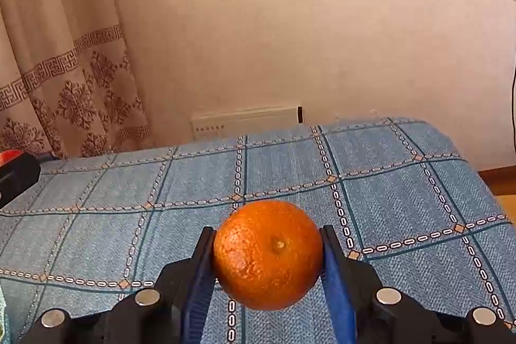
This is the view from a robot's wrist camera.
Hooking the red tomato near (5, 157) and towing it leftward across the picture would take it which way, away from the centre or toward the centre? away from the centre
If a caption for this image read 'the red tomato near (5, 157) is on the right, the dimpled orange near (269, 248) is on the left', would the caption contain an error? yes
